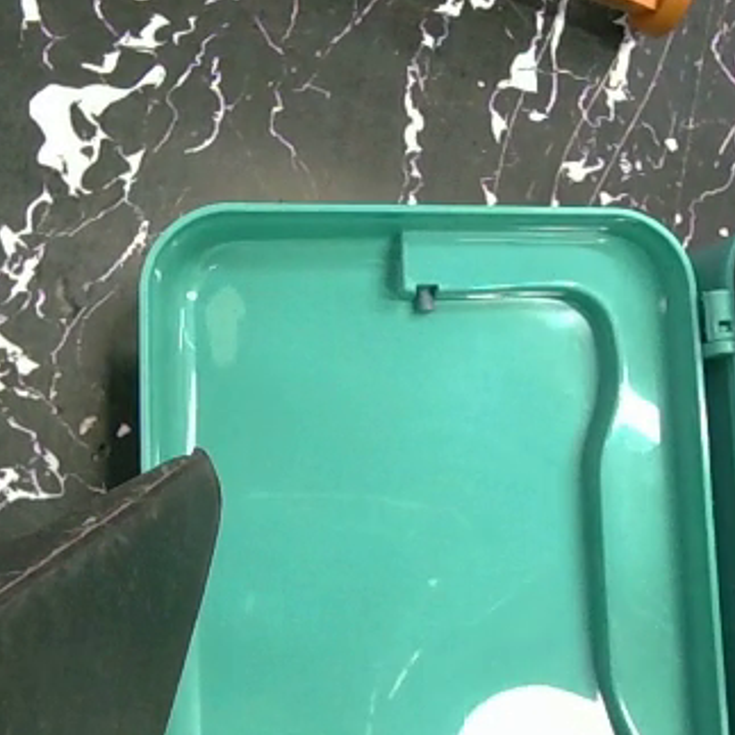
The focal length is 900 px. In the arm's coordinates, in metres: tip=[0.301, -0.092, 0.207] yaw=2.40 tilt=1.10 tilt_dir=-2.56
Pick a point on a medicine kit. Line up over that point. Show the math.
Medicine kit: pixel (479, 676)
Where the gripper would land: (303, 498)
Error right in the image ≈ 0.051 m
Error up in the image ≈ -0.051 m
Image right, in the arm's axes = (cos(yaw), sin(yaw)) = (cos(2.40), sin(2.40)) = (-0.737, 0.675)
Image up, in the arm's axes = (-sin(yaw), cos(yaw)) = (-0.675, -0.737)
Move = error right × image right + error up × image up = 0.051 × (-0.737, 0.675) + (-0.051) × (-0.675, -0.737) = (-0.003, 0.072) m
Target = tip + move = (0.301, -0.092) + (-0.003, 0.072) = (0.298, -0.020) m
Length of the move = √((-0.003)² + 0.072²) = 0.072 m
Lined up already (within 0.02 m)? 0.072 ≥ 0.02, so no
